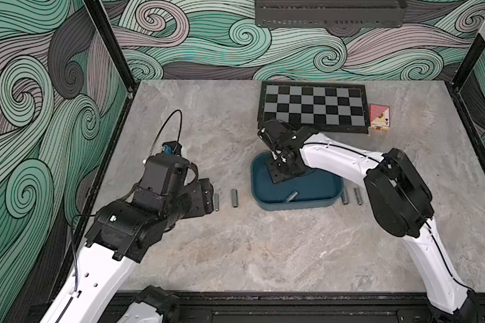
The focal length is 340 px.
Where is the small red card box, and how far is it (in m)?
(379, 115), 1.119 m
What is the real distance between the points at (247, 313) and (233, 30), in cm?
80.0
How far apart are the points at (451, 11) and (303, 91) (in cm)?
52.0
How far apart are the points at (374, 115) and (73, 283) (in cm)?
91.7
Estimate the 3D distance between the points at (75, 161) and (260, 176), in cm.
51.2
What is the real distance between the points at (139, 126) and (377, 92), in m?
0.815
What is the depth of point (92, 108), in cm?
103.7
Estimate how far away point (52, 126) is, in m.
0.856
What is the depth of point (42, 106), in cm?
81.9
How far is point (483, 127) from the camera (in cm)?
113.2
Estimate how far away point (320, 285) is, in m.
0.810
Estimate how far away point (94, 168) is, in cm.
104.3
